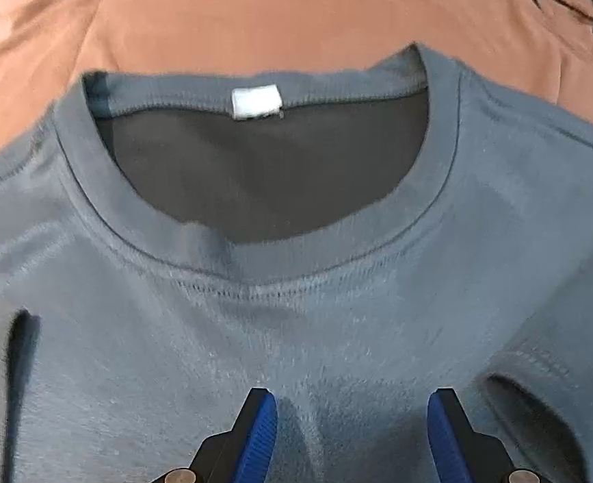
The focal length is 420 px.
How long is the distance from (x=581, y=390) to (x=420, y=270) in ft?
0.24

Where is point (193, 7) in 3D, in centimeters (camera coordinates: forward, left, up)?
(24.3, 7.1, 15.4)

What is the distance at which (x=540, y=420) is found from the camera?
0.380ft

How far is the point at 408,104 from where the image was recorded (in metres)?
0.20

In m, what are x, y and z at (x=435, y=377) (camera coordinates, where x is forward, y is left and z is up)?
(0.128, -0.045, -0.044)

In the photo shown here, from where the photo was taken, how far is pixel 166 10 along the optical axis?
9.53 inches

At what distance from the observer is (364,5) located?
0.809 feet

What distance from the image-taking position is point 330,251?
151mm

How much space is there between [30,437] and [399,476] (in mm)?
123

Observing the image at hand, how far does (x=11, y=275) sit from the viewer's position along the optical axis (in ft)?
0.46

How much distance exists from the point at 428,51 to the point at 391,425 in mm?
180

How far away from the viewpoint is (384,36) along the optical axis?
0.751ft

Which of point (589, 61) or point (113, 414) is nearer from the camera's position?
point (113, 414)

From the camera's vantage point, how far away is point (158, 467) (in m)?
0.11

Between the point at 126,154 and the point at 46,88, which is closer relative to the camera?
the point at 126,154

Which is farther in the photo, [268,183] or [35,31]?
[35,31]

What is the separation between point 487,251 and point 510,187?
3.9 cm
